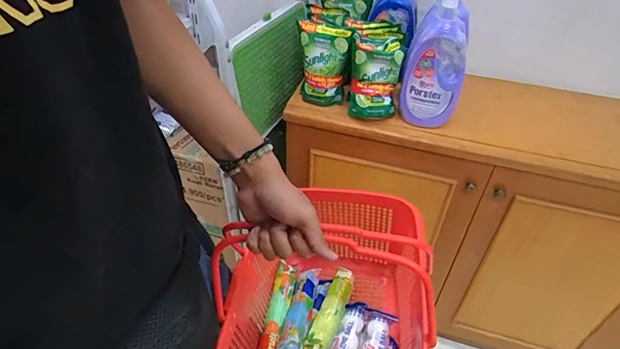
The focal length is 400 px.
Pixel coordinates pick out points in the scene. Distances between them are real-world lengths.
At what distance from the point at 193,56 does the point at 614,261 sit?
3.584ft

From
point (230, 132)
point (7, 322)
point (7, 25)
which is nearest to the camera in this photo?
point (7, 25)

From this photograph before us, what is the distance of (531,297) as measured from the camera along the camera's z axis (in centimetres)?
116.3

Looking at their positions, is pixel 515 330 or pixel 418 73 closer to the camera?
pixel 418 73

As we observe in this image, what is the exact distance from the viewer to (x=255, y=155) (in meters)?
0.46

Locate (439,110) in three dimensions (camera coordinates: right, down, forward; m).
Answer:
(0.290, -0.144, 0.876)

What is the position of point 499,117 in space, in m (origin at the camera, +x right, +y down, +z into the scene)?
(0.537, -0.163, 1.109)

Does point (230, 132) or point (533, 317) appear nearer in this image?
point (230, 132)

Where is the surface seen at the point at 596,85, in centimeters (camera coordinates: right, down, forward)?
(95.2, -29.6, 128.7)

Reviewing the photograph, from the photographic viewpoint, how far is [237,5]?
4.147 feet

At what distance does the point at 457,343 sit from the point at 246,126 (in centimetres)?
131.6

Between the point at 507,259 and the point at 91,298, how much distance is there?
3.524 feet

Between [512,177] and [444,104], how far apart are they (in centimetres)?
22.4

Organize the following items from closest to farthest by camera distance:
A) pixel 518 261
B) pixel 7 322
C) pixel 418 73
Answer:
pixel 7 322 → pixel 418 73 → pixel 518 261

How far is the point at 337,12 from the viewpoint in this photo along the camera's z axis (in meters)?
0.95

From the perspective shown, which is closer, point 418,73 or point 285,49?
point 418,73

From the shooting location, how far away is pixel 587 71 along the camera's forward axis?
126.6 cm

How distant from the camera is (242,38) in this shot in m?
0.85

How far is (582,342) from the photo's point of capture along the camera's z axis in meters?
1.20

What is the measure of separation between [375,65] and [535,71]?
84.9 centimetres

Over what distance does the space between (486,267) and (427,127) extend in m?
0.50

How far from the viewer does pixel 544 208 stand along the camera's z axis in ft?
3.01

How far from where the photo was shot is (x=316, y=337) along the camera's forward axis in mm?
703
